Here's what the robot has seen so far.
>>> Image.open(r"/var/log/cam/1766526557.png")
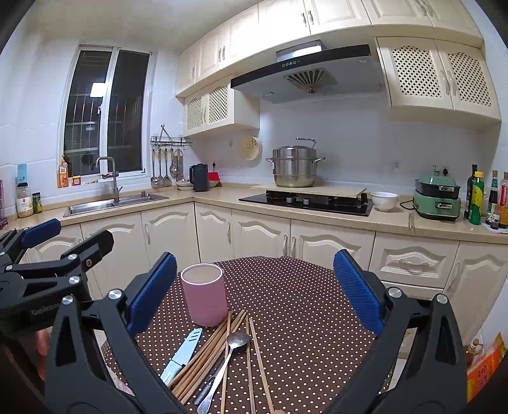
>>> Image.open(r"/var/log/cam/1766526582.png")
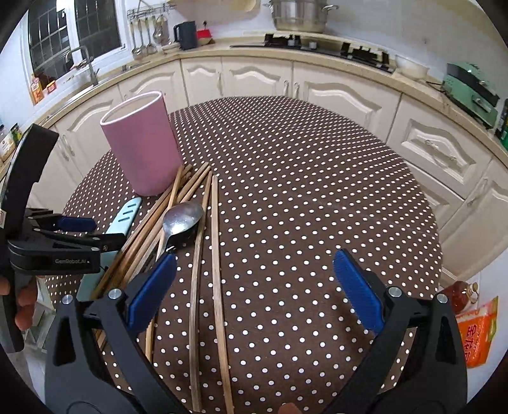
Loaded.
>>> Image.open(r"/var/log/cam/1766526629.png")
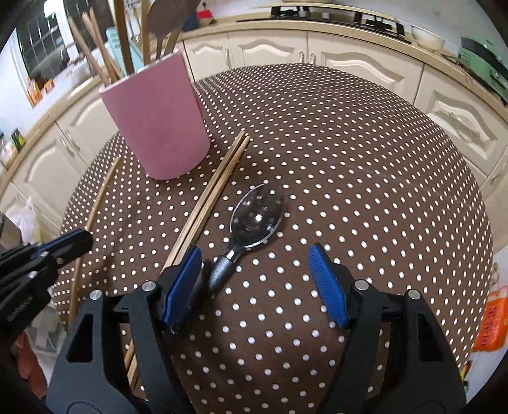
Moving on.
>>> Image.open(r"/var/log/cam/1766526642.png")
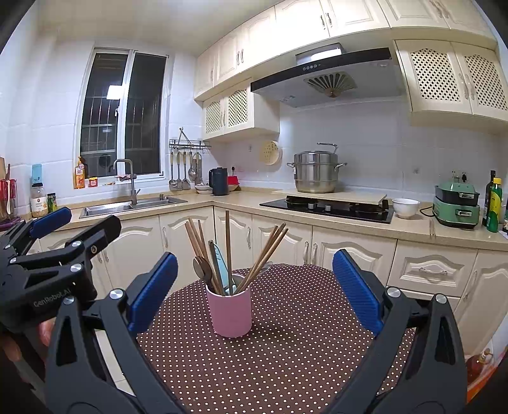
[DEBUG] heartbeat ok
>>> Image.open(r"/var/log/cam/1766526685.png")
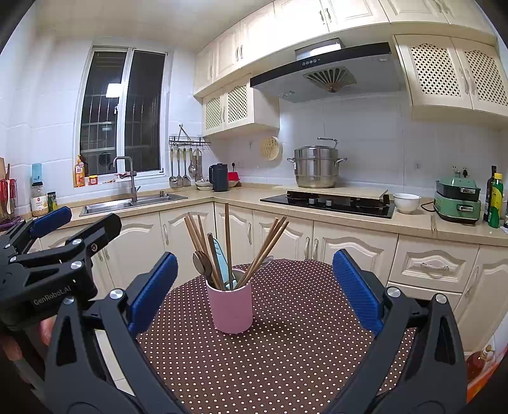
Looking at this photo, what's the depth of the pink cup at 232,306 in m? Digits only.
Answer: 0.297
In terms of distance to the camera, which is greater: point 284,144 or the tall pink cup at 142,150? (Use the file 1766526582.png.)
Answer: point 284,144
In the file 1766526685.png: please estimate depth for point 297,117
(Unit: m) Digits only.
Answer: 1.496
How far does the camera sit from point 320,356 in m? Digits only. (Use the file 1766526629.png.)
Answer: 0.084
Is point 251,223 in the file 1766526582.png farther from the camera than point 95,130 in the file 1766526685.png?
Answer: nope
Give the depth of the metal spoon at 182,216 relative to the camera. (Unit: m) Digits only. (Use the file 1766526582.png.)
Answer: 0.177
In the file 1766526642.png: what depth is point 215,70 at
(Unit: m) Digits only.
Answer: 1.516
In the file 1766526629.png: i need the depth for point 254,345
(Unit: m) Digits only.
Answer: 0.094
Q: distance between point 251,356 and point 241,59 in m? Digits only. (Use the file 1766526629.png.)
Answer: 0.995
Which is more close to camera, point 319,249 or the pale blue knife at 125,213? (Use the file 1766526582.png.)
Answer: point 319,249
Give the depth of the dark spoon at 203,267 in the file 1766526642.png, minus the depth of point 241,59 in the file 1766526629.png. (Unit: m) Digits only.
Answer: -0.424
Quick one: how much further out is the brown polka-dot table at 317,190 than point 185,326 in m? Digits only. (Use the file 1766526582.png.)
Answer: 0.091
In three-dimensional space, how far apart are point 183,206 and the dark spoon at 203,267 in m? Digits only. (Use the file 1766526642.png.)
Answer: 1.010
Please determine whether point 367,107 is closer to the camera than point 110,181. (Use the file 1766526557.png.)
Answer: yep
